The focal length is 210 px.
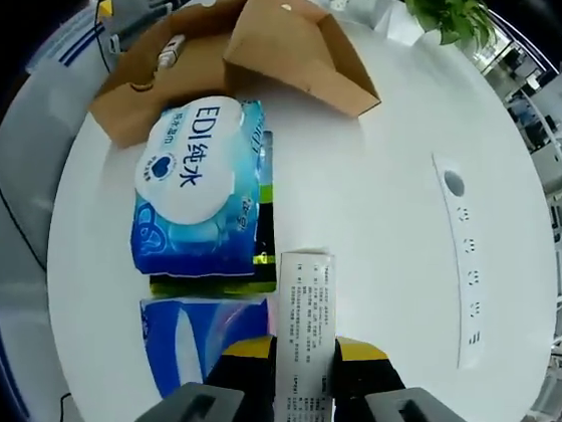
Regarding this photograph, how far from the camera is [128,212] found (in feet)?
0.600

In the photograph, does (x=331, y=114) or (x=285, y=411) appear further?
(x=331, y=114)

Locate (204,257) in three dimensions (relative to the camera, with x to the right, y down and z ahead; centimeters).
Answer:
(-4.9, 2.8, 12.6)

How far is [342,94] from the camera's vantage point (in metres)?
0.180

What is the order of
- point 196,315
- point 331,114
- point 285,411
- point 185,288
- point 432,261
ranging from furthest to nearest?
point 331,114, point 432,261, point 185,288, point 196,315, point 285,411

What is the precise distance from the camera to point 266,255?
0.567ft

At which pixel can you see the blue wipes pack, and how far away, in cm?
(196,191), 11.9 cm

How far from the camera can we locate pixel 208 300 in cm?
11.4

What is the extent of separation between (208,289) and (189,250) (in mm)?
56

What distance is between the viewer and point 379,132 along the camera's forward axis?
0.750ft

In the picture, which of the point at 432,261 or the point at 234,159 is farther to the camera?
the point at 432,261

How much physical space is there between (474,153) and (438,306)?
11.01 inches

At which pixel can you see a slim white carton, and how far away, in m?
(306, 322), 0.080 m

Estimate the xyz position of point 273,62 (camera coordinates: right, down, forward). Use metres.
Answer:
(-0.010, -0.120, 0.141)

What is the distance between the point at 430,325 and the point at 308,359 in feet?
0.578

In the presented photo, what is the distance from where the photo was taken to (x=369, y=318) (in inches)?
6.32

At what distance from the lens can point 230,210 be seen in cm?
13.0

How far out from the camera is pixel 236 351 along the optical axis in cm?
7.9

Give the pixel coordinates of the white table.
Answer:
[404, 211]

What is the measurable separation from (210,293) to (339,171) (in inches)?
6.54
